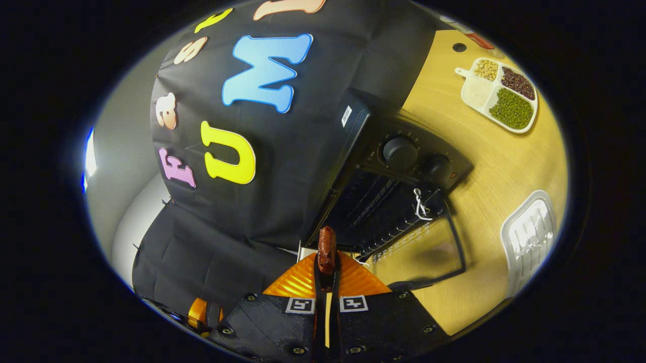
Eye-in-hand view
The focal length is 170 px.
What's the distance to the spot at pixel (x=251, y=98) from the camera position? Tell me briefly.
Roughly 16.8in from the viewpoint.
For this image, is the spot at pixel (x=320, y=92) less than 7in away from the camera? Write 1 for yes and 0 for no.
0
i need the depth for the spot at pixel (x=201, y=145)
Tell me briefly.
Looks like 22.3in.
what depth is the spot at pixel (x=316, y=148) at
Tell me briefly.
About 21.5in from the camera.
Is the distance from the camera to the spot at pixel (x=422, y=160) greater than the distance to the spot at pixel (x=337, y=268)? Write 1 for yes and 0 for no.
1
